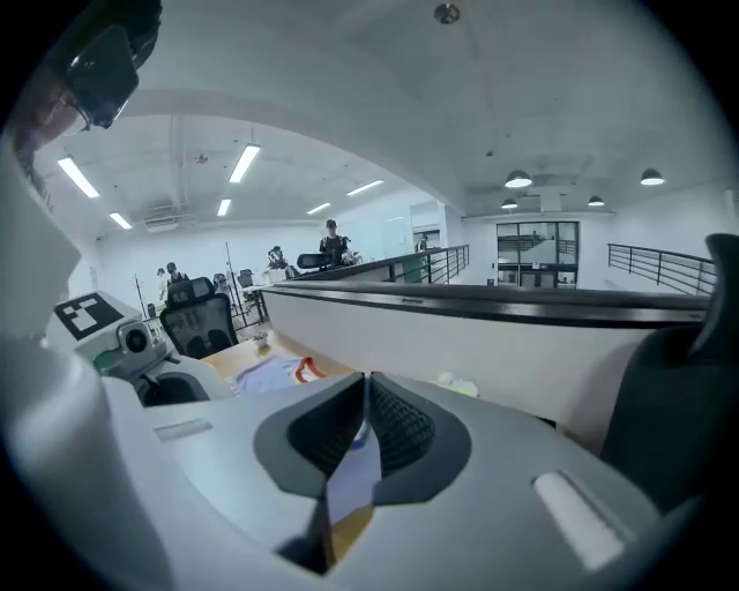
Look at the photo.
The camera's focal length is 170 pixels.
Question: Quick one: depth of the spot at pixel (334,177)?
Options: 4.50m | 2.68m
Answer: 4.50m

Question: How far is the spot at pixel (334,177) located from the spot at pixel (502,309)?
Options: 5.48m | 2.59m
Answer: 5.48m

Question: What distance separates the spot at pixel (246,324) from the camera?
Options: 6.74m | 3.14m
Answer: 3.14m

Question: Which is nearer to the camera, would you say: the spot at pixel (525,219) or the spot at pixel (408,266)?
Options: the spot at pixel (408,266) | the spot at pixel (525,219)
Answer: the spot at pixel (408,266)

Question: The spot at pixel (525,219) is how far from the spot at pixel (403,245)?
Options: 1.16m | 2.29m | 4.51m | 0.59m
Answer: 4.51m

